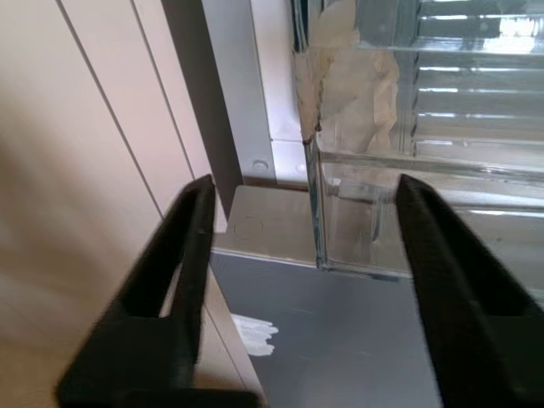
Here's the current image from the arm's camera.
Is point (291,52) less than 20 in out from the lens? Yes.
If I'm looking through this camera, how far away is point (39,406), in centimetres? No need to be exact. Around 98 cm.
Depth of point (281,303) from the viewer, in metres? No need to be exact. Around 0.30 m.
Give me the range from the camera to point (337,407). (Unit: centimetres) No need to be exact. Around 48 cm.
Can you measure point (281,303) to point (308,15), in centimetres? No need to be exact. Around 19 cm.
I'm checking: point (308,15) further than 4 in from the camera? Yes.
